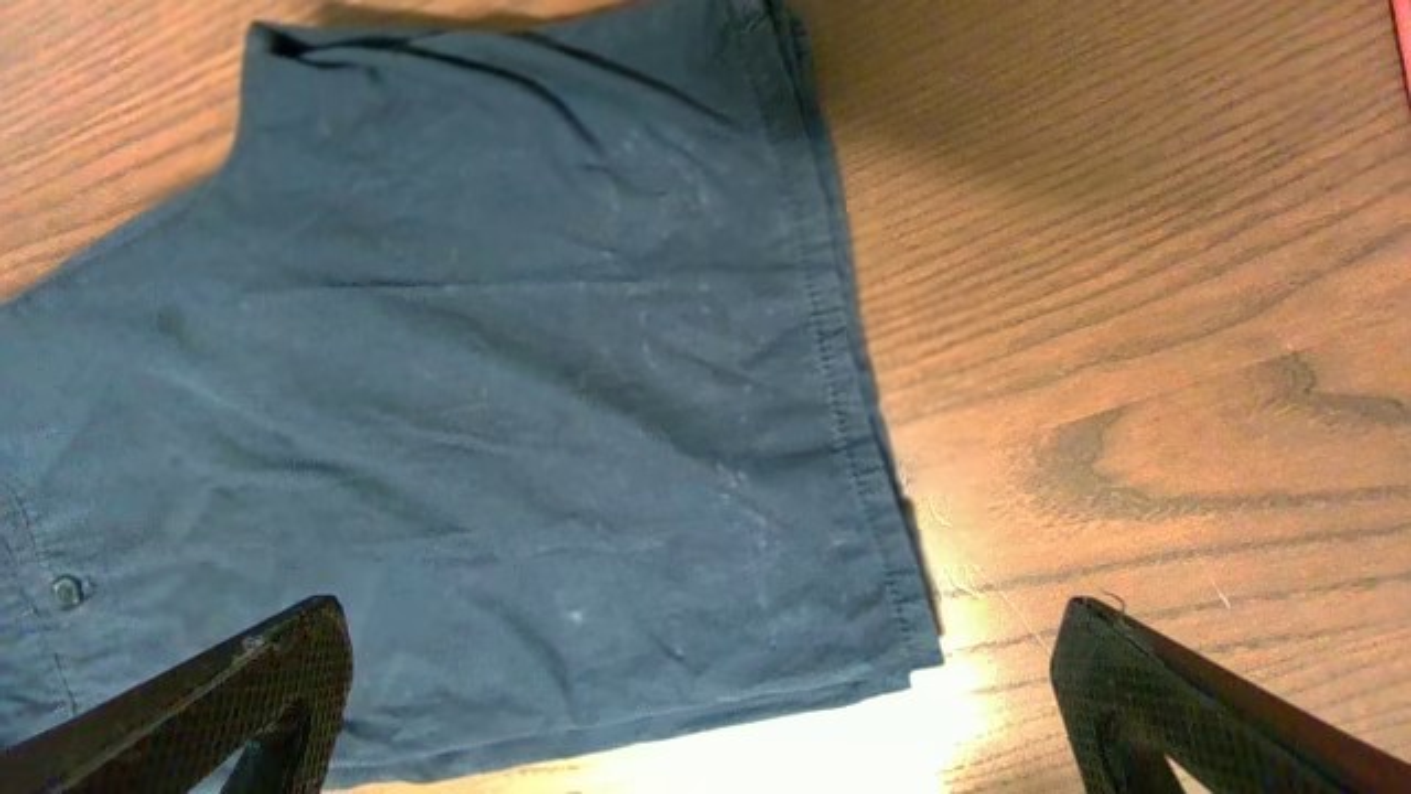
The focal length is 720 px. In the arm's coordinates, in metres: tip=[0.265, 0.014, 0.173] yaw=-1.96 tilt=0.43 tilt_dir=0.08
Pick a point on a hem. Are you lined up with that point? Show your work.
Hem: at (858, 413)
Spot straight below the gripper: (799, 459)
Error right in the picture ≈ 0.022 m
Error up in the picture ≈ 0.018 m
Picture right, in the arm's axes = (cos(yaw), sin(yaw)) = (cos(-1.96), sin(-1.96)) = (-0.379, -0.925)
Picture up, in the arm's axes = (-sin(yaw), cos(yaw)) = (0.925, -0.379)
Move = error right × picture right + error up × picture up = 0.022 × (-0.379, -0.925) + 0.018 × (0.925, -0.379) = (0.008, -0.027) m
New position = tip + move = (0.265, 0.014) + (0.008, -0.027) = (0.273, -0.013) m
Length of the move = √(0.008² + (-0.027)²) = 0.028 m
Lined up (within 0.02 m)? 0.028 ≥ 0.02, so no
